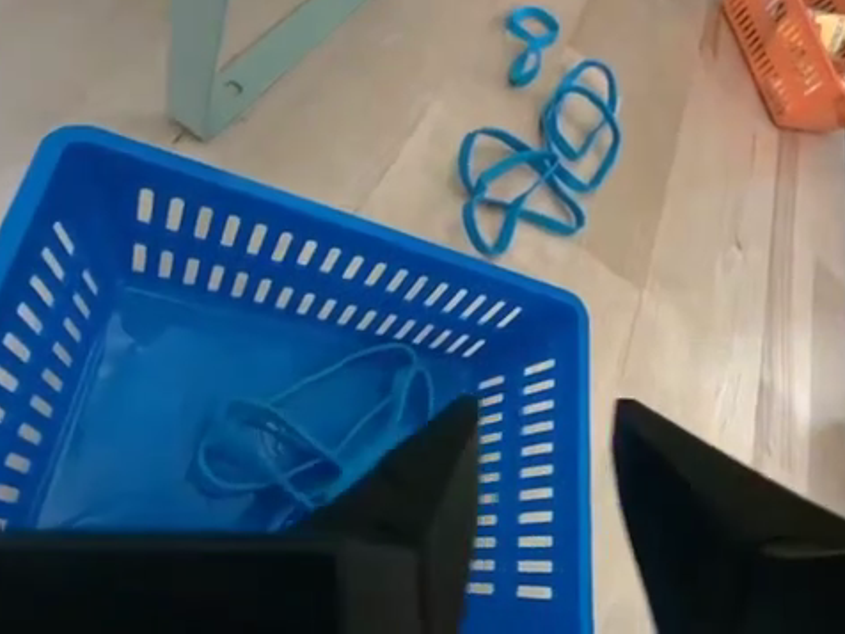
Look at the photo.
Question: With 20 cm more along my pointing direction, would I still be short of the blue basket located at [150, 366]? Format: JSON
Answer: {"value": false}

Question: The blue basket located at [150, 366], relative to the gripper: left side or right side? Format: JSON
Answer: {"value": "left"}

